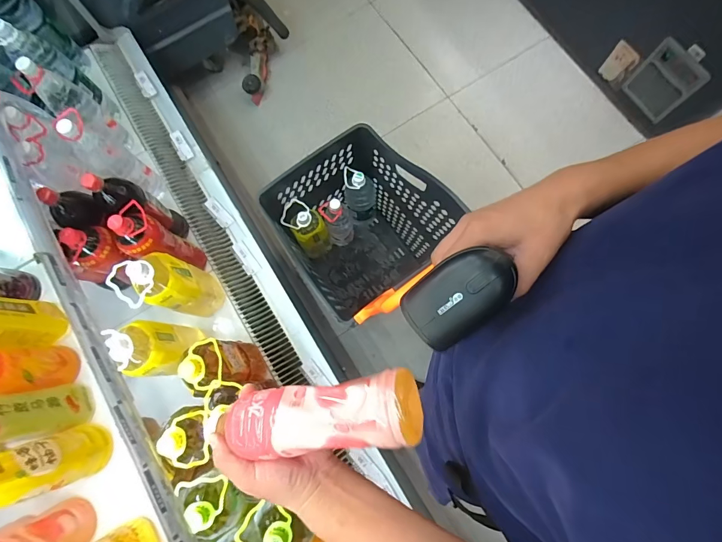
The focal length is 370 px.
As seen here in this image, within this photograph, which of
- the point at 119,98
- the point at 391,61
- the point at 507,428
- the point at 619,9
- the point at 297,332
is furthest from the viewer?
the point at 391,61

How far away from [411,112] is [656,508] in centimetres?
181.0

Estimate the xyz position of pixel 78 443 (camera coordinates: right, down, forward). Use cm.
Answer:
(-38.1, 23.3, 50.5)

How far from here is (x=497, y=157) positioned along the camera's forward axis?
5.562 ft

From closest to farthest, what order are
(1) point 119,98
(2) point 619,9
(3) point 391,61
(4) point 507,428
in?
1. (4) point 507,428
2. (1) point 119,98
3. (2) point 619,9
4. (3) point 391,61

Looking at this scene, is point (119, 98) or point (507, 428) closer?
point (507, 428)

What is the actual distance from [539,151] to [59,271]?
178.7 centimetres

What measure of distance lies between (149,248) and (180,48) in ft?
3.719

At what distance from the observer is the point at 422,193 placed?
1.014m

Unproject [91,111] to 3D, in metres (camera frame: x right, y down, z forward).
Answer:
(-0.717, -0.424, 0.996)

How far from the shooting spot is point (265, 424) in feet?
1.169

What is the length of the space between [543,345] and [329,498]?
0.245 metres

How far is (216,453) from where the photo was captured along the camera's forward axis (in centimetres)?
36.2

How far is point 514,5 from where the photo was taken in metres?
1.944

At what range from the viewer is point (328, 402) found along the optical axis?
33.1 cm

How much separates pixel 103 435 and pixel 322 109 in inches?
65.69

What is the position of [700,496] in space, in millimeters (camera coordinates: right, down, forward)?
(145, 96, 159)

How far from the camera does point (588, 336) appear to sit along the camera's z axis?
0.833 feet

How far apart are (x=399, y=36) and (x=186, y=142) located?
49.47 inches

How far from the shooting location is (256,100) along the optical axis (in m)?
1.826

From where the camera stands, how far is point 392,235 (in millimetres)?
1486

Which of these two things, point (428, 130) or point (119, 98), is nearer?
point (119, 98)

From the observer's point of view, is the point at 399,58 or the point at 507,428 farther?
the point at 399,58
